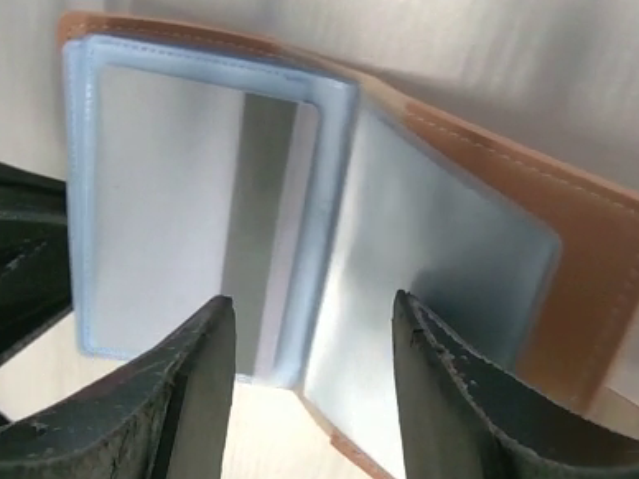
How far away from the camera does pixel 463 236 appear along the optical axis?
13.1cm

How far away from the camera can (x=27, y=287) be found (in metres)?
0.186

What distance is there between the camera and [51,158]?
0.741 feet

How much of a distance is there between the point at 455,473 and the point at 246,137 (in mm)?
101

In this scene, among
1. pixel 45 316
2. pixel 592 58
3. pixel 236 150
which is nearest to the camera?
pixel 592 58

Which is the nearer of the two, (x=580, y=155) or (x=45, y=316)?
(x=580, y=155)

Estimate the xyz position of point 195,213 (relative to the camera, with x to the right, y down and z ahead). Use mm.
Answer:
(-33, -7, 172)

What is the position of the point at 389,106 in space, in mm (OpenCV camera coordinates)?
(16, -30, 144)

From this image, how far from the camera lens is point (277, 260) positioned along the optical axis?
0.173 m

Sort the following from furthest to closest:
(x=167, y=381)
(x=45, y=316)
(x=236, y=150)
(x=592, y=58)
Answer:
(x=45, y=316) > (x=236, y=150) > (x=592, y=58) > (x=167, y=381)

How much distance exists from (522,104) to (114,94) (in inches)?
3.83

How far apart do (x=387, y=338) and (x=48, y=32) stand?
142 mm

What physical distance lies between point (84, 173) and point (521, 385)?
126mm

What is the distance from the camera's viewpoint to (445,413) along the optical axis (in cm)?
8.8

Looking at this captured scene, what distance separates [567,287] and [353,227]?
0.055m

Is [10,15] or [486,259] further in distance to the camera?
[10,15]

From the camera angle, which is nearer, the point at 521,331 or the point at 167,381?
the point at 167,381

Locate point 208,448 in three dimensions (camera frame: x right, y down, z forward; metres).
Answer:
(-0.019, 0.036, 0.111)

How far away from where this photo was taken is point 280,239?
17.0 centimetres

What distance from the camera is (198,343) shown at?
0.111 meters

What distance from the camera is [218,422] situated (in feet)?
0.396

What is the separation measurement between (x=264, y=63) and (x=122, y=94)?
3.7 cm

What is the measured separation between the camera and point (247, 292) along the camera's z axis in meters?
0.180
